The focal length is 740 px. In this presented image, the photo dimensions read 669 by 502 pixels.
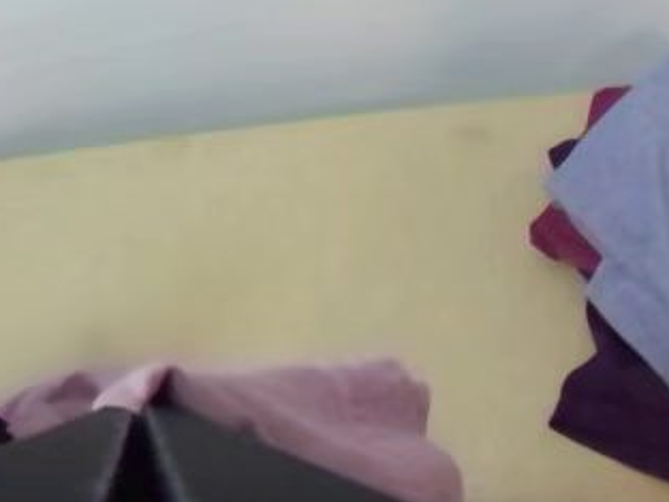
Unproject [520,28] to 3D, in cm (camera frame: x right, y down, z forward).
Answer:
(18.4, -20.4, 66.1)

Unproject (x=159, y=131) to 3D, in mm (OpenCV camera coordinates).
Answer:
(-197, -136, 809)

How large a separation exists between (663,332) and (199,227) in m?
0.41

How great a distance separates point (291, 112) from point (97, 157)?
8.58 inches

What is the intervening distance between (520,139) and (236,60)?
294 mm

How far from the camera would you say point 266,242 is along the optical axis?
62.7cm

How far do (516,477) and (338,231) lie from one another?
25.7 cm

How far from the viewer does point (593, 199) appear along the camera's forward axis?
1.537 ft

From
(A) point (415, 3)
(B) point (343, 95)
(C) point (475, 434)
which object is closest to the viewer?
(C) point (475, 434)

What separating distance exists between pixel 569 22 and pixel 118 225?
0.48 m

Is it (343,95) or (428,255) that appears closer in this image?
(428,255)

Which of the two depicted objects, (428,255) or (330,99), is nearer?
(428,255)

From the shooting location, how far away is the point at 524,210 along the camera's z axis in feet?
1.89

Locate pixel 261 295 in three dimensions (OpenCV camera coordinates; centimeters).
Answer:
(-5.9, 3.6, 59.5)

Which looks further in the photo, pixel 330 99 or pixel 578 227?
pixel 330 99

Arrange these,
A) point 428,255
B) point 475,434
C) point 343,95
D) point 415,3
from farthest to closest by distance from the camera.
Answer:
1. point 343,95
2. point 415,3
3. point 428,255
4. point 475,434

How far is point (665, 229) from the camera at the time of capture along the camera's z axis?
1.386 ft

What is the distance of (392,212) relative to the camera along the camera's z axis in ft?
2.00

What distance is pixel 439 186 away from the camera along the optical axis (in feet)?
2.02

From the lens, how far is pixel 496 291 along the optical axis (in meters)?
0.54

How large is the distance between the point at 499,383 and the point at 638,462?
0.378ft

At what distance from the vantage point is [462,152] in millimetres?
631

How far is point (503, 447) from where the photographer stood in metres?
0.47
